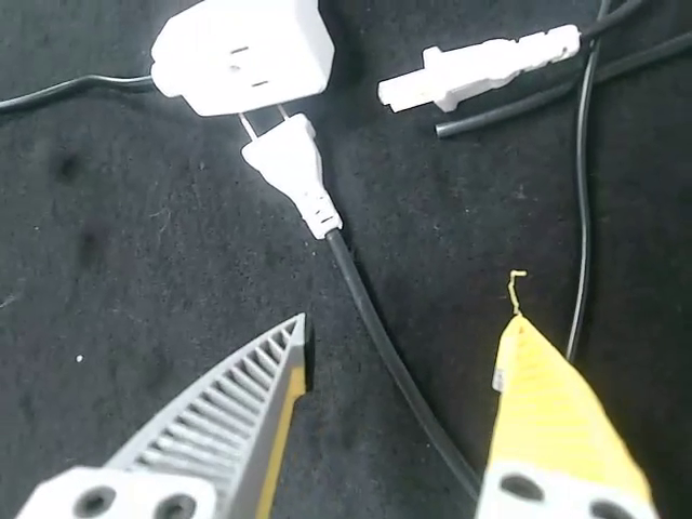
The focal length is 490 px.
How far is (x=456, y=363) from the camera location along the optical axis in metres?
0.141

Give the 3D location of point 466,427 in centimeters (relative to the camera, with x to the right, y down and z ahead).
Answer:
(3.7, 4.8, 13.7)

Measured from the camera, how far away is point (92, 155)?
0.198 m

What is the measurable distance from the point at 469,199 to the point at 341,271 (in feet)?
0.149

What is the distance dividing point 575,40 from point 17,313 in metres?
0.217

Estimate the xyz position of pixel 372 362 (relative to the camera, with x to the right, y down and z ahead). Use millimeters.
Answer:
(11, 33, 148)

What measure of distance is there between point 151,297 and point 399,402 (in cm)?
9.4

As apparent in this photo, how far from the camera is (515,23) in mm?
156

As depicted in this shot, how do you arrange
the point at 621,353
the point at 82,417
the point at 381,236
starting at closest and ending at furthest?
the point at 621,353 → the point at 381,236 → the point at 82,417

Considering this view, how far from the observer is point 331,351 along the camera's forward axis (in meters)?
0.153

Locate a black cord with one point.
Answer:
[378,325]

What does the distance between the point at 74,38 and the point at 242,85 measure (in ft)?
0.363

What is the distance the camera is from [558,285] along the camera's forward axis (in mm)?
137

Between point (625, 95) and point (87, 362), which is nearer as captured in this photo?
point (625, 95)

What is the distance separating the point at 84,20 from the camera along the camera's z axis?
0.706ft

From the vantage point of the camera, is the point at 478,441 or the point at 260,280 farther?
the point at 260,280

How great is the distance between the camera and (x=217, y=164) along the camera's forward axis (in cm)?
17.9

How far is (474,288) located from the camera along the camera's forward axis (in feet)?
0.471
